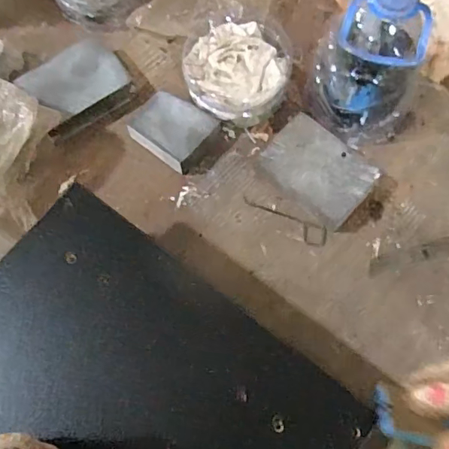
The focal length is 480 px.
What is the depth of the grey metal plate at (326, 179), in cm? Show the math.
Edges: (275, 134), (361, 204)
Physical span ≈ 10.4 cm
Span in pixels = √((361 − 275)² + (204 − 134)²) = 111 px
Depth = focal length × physical span / span in pixels = 480 × 10.4 / 111 = 45.0 cm
